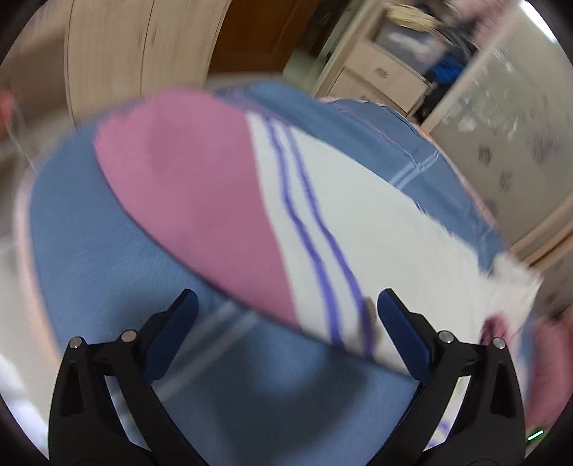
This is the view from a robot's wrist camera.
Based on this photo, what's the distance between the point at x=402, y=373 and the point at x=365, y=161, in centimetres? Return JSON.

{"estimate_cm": 26.4}

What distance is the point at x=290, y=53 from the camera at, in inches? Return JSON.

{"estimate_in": 61.0}

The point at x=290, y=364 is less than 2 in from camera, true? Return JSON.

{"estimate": false}

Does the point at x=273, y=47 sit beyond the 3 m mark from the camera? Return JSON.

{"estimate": false}

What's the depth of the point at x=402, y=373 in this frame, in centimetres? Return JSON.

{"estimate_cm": 12.5}

